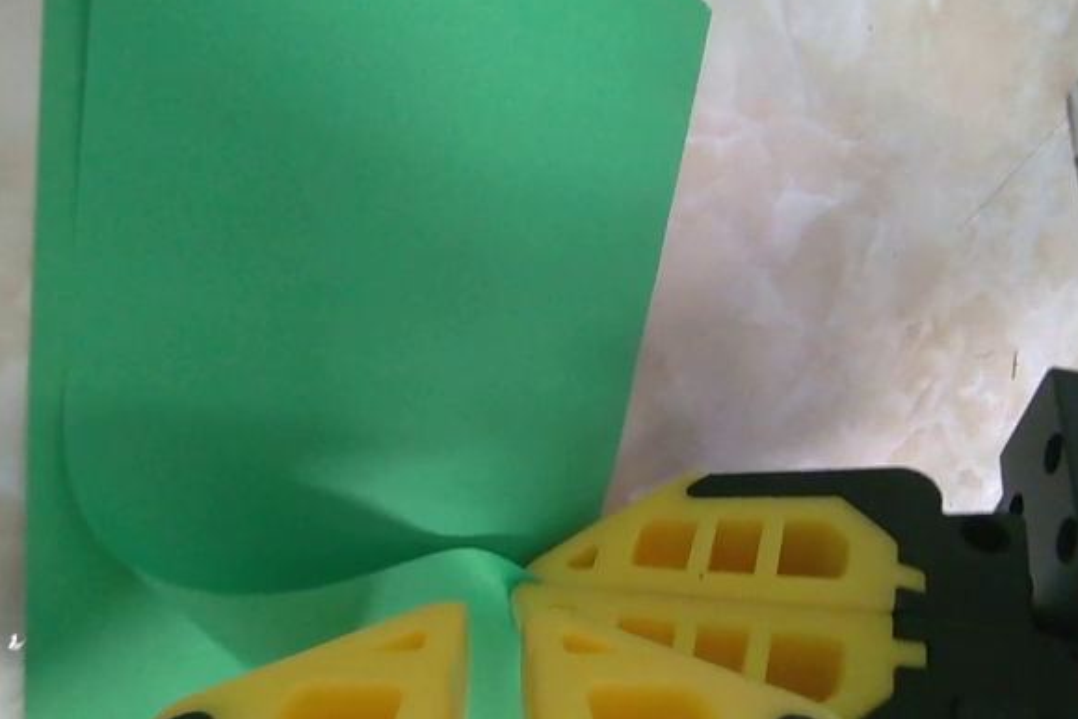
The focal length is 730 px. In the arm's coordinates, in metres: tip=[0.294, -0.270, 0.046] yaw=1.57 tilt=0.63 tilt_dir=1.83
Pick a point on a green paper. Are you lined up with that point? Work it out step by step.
Green paper: at (374, 255)
Where the gripper would land if lowered straight down: (389, 539)
Gap right in the picture ≈ 0.000 m
Gap up in the picture ≈ 0.045 m
Picture right, in the arm's axes = (cos(yaw), sin(yaw)) = (cos(1.57), sin(1.57)) = (0.001, 1.000)
Picture up, in the arm's axes = (-sin(yaw), cos(yaw)) = (-1.000, 0.001)
Move = gap right × picture right + gap up × picture up = 0.000 × (0.001, 1.000) + 0.045 × (-1.000, 0.001) = (-0.045, 0.000) m
Goal = tip + move = (0.294, -0.270) + (-0.045, 0.000) = (0.249, -0.270) m
Distance to move = √((-0.045)² + 0.000²) = 0.045 m
Lined up (within 0.02 m)? 0.045 ≥ 0.02, so no
